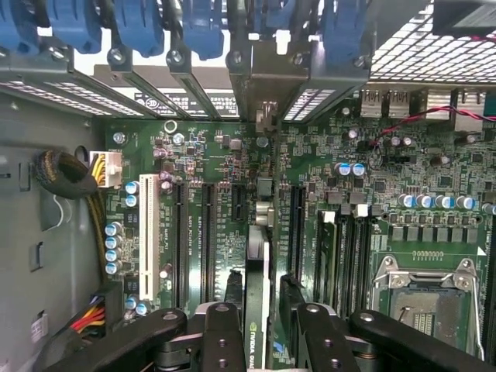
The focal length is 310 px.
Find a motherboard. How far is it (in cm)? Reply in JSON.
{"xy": [380, 228], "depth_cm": 21.5}
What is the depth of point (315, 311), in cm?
10.3
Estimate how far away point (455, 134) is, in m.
0.206
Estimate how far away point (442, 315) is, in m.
0.217
